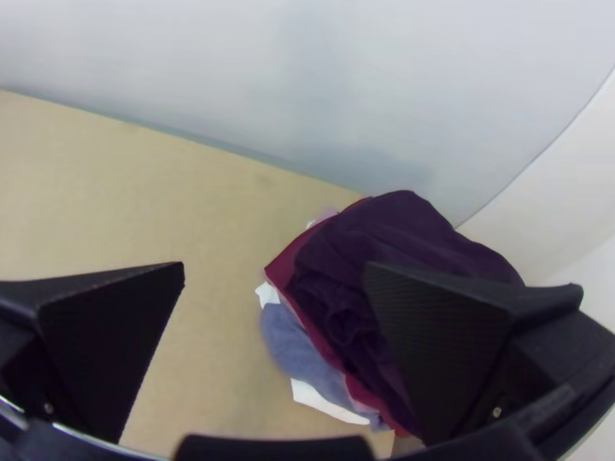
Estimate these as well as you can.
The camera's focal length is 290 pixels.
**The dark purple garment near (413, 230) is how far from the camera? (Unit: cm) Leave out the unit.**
31.0

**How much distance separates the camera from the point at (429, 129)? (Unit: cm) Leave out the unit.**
53.2

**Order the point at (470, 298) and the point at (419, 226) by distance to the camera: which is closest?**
point at (470, 298)

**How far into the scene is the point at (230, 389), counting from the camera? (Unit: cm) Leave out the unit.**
36.6

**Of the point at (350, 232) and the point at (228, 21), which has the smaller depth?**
point at (350, 232)

